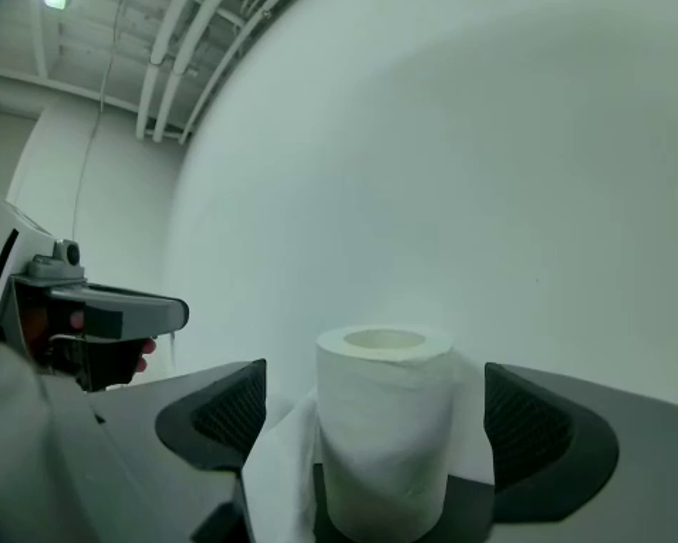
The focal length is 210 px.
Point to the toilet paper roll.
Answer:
(385, 438)

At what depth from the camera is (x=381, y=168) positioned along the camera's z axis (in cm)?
15.4

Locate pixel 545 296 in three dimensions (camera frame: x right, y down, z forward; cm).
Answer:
(10.1, 1.4, 7.8)

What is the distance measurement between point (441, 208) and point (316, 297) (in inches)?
4.96

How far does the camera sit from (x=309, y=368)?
0.190 metres

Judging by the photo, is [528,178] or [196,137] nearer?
[528,178]

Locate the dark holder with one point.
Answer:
(469, 519)

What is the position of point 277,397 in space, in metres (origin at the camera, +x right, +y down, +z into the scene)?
(-0.072, 0.141, 0.224)

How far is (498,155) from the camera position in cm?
9.5

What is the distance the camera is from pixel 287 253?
22.7 cm

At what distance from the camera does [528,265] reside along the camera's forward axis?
0.277 feet

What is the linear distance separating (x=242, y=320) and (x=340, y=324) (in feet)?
0.623

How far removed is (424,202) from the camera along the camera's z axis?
128mm

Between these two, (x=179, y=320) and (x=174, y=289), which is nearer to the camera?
(x=179, y=320)

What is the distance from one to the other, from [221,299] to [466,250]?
387mm

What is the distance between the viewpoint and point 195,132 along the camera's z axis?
1464mm

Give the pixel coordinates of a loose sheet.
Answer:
(277, 478)

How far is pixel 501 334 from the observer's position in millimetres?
92

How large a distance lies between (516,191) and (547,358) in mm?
92

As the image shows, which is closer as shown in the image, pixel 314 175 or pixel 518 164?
pixel 518 164
